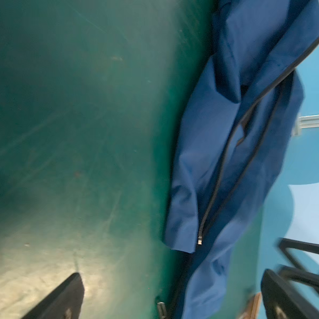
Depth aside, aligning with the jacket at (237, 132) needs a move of 9.8cm to the right and 2.2cm up.
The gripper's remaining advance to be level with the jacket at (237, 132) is 19.0cm.
